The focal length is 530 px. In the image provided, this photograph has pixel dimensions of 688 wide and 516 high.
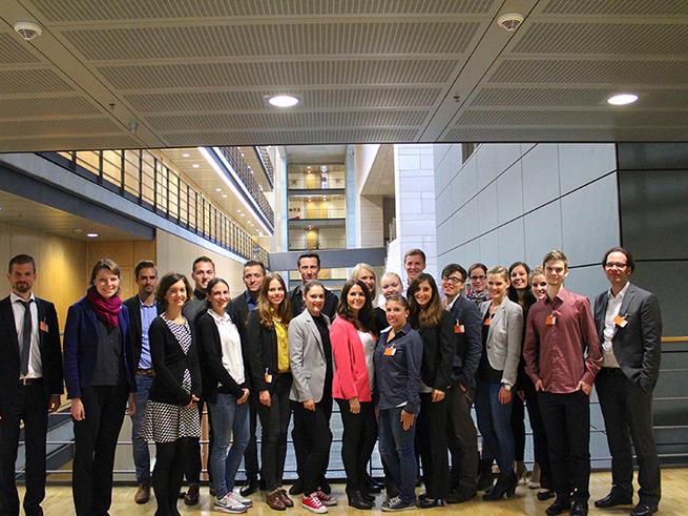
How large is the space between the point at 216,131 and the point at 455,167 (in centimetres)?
935

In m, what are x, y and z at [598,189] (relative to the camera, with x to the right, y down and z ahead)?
(2.74, -0.74, 5.81)

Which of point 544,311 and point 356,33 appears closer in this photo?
point 356,33

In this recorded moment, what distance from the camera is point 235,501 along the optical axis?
13.3 feet

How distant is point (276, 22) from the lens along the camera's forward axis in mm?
2665

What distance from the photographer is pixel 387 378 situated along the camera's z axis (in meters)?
4.02

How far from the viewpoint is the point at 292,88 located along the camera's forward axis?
3.48 meters

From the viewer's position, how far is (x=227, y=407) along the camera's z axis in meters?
4.06

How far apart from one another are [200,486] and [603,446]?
13.5ft

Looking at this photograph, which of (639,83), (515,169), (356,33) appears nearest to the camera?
(356,33)

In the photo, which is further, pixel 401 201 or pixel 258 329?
pixel 401 201

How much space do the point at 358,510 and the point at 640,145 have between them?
4.43 meters

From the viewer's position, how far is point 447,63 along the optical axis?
3200 millimetres

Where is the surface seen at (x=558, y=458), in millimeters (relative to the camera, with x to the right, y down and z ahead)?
(1608, 1507, 4039)

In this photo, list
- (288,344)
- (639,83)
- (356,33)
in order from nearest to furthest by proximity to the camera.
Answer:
(356,33) → (639,83) → (288,344)

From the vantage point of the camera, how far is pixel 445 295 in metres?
4.61

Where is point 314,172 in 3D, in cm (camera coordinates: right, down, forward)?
(-254, -731, 4560)

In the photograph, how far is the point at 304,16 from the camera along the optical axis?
261cm

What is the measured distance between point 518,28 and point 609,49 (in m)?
0.68

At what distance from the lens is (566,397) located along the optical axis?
398cm

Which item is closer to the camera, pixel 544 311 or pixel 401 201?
pixel 544 311

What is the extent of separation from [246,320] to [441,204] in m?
10.8

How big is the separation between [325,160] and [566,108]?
4050 centimetres
